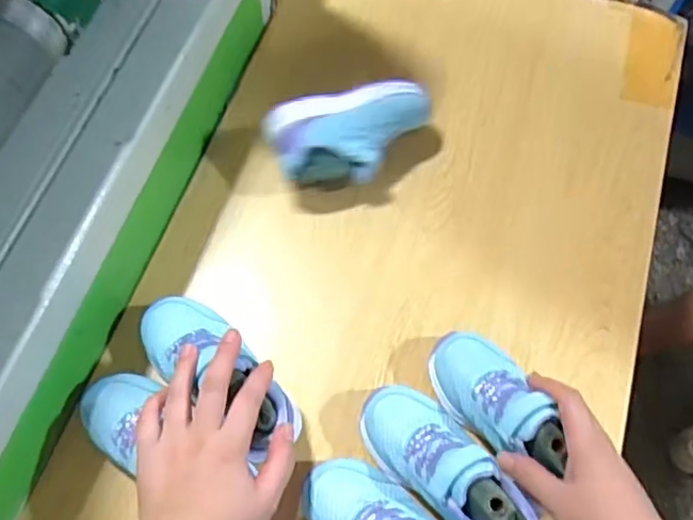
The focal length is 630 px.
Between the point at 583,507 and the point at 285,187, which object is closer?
the point at 583,507

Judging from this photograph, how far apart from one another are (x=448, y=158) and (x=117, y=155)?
339mm

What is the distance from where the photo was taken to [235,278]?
0.614 metres

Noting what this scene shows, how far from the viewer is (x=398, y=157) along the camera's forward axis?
678mm

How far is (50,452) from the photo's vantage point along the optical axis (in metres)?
0.535

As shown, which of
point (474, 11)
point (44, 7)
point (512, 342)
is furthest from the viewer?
point (474, 11)

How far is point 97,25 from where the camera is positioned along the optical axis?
57.3 centimetres

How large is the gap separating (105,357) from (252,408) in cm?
18.5

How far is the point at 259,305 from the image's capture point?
0.608 metres

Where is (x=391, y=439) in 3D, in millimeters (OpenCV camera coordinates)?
(37, 148, 520)

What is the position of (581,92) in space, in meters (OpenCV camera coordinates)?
(0.273, -0.195, 0.731)

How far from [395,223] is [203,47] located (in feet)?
0.827

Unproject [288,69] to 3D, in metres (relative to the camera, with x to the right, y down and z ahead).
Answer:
(-0.067, -0.220, 0.728)

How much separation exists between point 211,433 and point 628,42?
0.663 m

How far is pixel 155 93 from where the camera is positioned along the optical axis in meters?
0.545

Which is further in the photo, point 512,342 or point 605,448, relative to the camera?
point 512,342

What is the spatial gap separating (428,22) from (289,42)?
168 mm

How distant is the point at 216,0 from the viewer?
0.591 metres

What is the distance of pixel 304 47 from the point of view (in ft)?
2.429

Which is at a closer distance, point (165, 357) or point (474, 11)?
point (165, 357)

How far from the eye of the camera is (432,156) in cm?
68.0

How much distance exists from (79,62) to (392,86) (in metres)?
0.290

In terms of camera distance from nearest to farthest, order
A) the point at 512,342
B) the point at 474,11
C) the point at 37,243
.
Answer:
the point at 37,243
the point at 512,342
the point at 474,11
